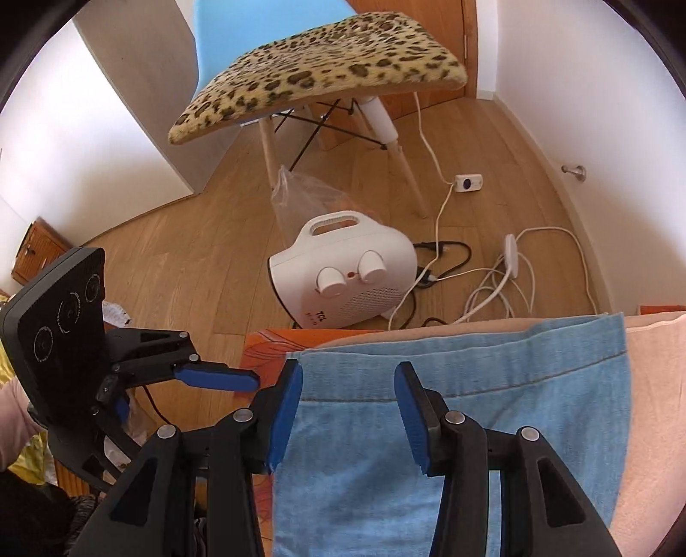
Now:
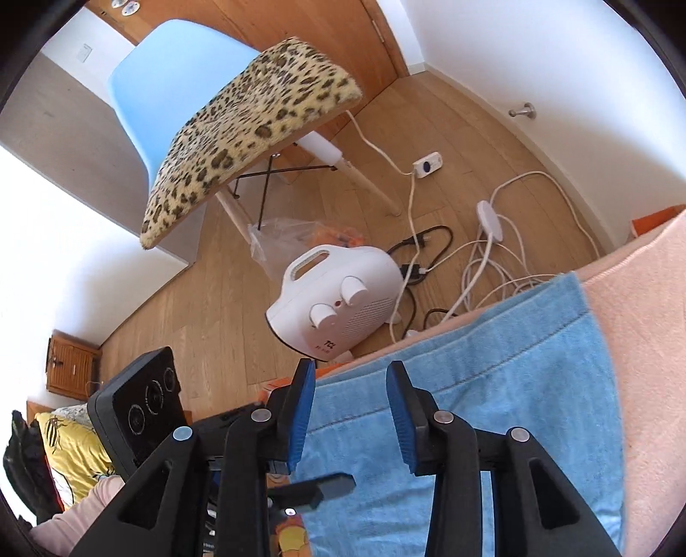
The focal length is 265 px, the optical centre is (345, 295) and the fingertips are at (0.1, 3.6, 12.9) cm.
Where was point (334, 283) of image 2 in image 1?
[354, 252]
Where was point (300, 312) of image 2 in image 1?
[309, 269]
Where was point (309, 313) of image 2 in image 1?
[317, 274]
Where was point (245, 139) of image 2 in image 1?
[335, 70]
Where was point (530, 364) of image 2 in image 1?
[572, 386]
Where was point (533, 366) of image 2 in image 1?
[573, 388]
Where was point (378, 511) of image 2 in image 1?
[370, 521]
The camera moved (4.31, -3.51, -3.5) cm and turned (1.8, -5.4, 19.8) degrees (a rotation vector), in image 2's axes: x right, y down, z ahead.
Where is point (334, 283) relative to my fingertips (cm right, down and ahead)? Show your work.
Match in image 1: (354, 252)
Lens distortion: small
Without the rotation = (354, 252) rotated by (-1.8, 5.4, -19.8) degrees = (365, 255)
Shift in x = 365 − 334 = 31 px
Pixels from centre = 365 − 345 = 20 px
Depth = (focal length × move right − pixels from centre × move ahead) / shift = (265 × 4.31 − 20 × (-3.5)) / 31 = (1142.15 − (-70)) / 31 = 1212.15 / 31 = 39.1 cm
Right of the camera = (x − centre x) × depth / focal length = (334 − 345) × 39.1 / 265 = -1.6 cm
Down from the camera = (y − centre y) × depth / focal length = (283 − 295) × 39.1 / 265 = -1.8 cm
Offset = (right, down, depth) − fingertips = (-1.6, -1.8, 39.1) − (0.1, 3.6, 12.9) = (-1.7, -5.4, 26.2) cm
Is that point where the fingertips would close? no
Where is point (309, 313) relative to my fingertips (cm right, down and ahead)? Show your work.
Match in image 1: (317, 274)
Lens distortion: small
Without the rotation = (317, 274) rotated by (-1.8, 5.4, -19.8) degrees = (338, 289)
Shift in x = 338 − 309 = 29 px
Pixels from centre = 338 − 345 = -7 px
Depth = (focal length × move right − pixels from centre × move ahead) / shift = (265 × 4.31 − (-7) × (-3.5)) / 29 = (1142.15 − 24.5) / 29 = 1117.65 / 29 = 38.5 cm
Right of the camera = (x − centre x) × depth / focal length = (309 − 345) × 38.5 / 265 = -5.2 cm
Down from the camera = (y − centre y) × depth / focal length = (313 − 295) × 38.5 / 265 = 2.6 cm
Offset = (right, down, depth) − fingertips = (-5.2, 2.6, 38.5) − (0.1, 3.6, 12.9) = (-5.3, -1.0, 25.6) cm
Is that point where the fingertips would close? no
